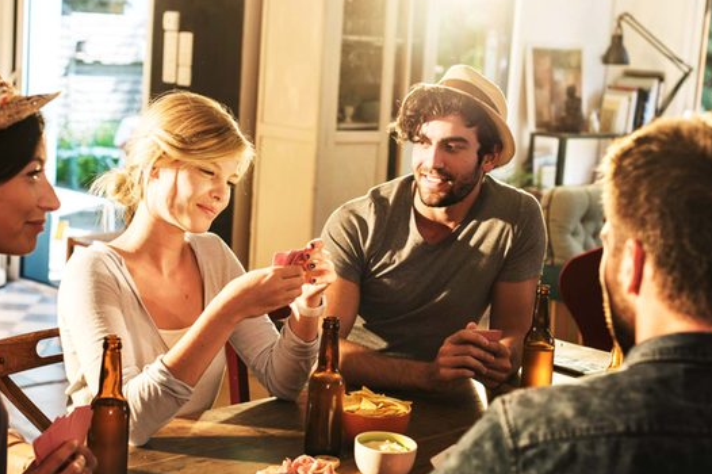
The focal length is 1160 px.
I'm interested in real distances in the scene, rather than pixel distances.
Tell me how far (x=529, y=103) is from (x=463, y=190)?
4411 mm

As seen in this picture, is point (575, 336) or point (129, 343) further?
point (575, 336)

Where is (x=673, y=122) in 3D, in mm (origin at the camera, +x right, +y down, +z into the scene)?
(327, -118, 1205)

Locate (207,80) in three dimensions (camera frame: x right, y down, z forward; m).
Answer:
(-0.74, -0.79, 5.85)

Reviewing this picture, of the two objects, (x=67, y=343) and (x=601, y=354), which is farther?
(x=601, y=354)

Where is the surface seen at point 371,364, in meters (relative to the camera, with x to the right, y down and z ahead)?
(0.03, 0.27, 2.47)

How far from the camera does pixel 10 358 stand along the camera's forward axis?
2.29 meters

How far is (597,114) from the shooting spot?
25.2 ft

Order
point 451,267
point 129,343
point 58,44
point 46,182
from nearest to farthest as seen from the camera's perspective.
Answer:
point 46,182
point 129,343
point 451,267
point 58,44

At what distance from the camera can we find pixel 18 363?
2.30 metres

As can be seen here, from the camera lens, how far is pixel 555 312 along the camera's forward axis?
226 inches

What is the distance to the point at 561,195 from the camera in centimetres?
594

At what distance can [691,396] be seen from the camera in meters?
1.11

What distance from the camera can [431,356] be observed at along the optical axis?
2742 mm

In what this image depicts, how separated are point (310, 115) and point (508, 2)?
6.48 ft

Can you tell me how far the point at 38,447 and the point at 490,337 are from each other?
100 cm

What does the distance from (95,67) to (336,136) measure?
2078 millimetres

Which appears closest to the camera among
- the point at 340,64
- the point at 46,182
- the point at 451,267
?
the point at 46,182

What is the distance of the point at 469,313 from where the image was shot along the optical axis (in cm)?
280

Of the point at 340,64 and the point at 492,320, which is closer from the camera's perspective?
the point at 492,320

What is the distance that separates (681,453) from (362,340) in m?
1.76

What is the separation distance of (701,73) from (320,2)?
330cm

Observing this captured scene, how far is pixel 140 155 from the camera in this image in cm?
237
